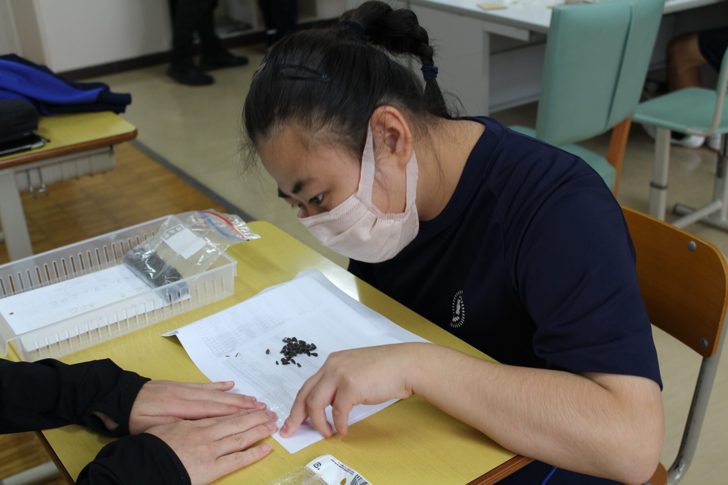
Say the depth of the black hair clip @ (298, 73). Answer: Maybe 102.0cm.
Estimate how far from the lens the black sleeve cuff @ (115, 403) is. Answer: Estimated at 101.1cm.
Checking: how far is the pile of seed from my camera right now? Answer: It's about 110.0cm away.
Of the small plastic packet @ (186, 245) and the mask ear loop, is the latter farther from the camera? Answer: no
